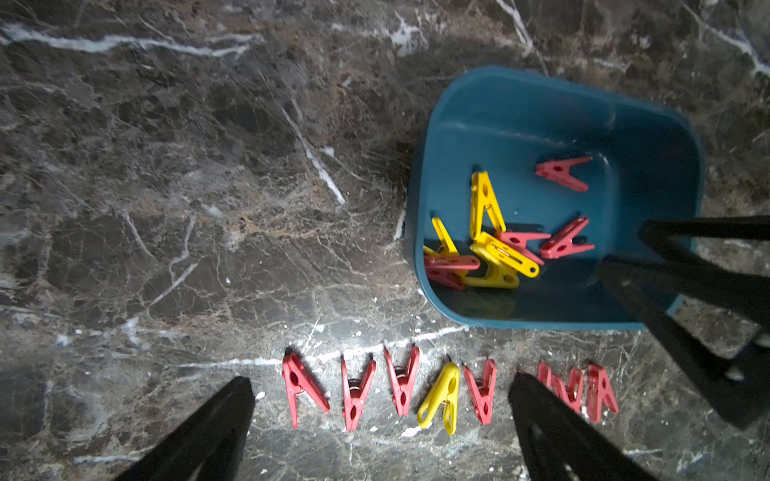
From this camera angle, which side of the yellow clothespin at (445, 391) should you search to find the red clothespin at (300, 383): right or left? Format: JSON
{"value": "left"}
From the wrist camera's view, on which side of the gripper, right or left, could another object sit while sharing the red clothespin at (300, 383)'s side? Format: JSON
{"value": "left"}
